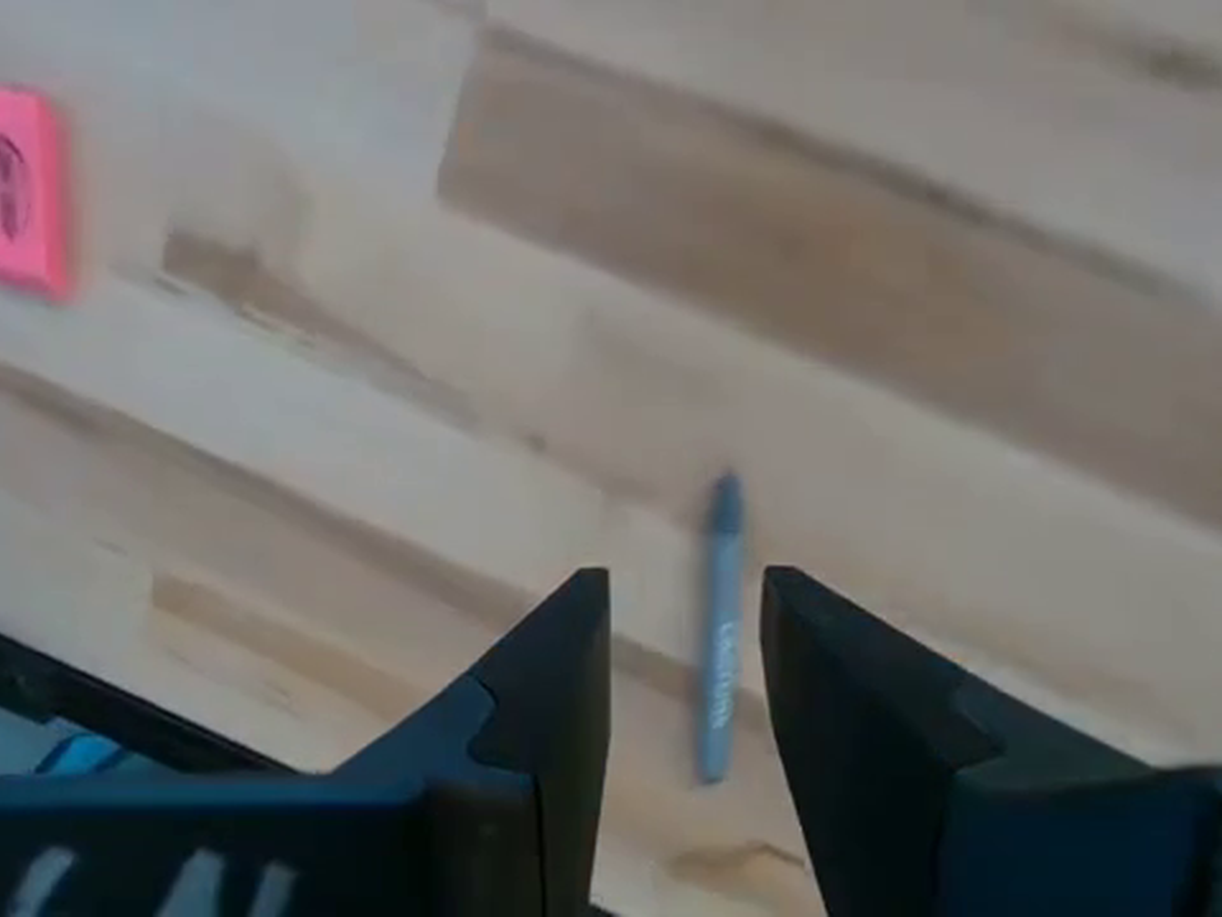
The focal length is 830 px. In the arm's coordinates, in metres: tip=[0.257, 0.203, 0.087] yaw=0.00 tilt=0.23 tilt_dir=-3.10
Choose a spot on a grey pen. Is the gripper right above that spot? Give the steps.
Grey pen: pixel (719, 625)
Spot straight below the gripper: (754, 401)
Offset right in the picture ≈ -0.005 m
Offset up in the picture ≈ -0.060 m
Picture right, in the arm's axes = (cos(yaw), sin(yaw)) = (cos(0.00), sin(0.00)) = (1.000, 0.000)
Picture up, in the arm's axes = (-sin(yaw), cos(yaw)) = (0.000, 1.000)
Move = offset right × picture right + offset up × picture up = -0.005 × (1.000, 0.000) + (-0.060) × (0.000, 1.000) = (-0.005, -0.060) m
Goal = tip + move = (0.257, 0.203) + (-0.005, -0.060) = (0.252, 0.143) m
Length of the move = √((-0.005)² + (-0.060)²) = 0.060 m
Lined up (within 0.02 m)? 0.060 ≥ 0.02, so no
